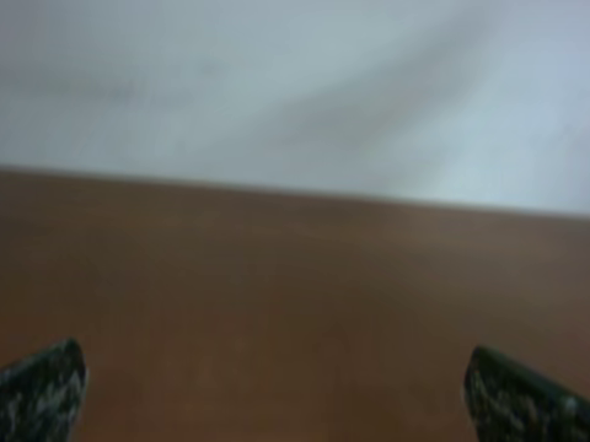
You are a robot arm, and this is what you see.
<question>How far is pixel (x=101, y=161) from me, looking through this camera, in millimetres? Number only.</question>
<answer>594</answer>
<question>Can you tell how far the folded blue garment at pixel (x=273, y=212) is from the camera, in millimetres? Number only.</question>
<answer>No folded blue garment in view</answer>
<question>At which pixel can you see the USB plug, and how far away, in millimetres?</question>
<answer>Not visible</answer>
